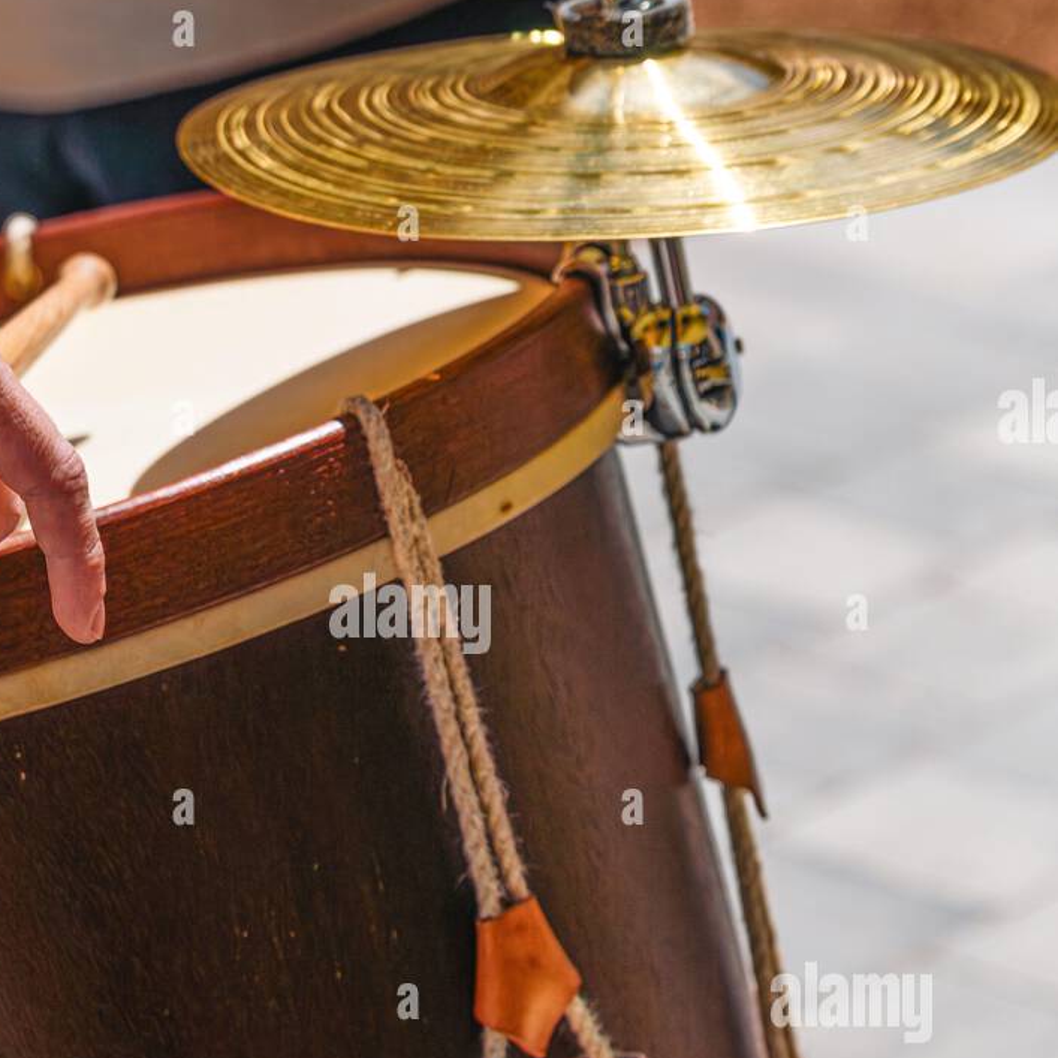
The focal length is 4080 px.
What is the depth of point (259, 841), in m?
1.451
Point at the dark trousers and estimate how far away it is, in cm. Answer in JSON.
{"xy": [147, 123], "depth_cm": 207.3}
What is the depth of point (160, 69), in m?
2.058
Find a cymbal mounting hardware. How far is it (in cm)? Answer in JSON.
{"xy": [662, 341], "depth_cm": 157.4}
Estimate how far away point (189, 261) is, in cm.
179.0
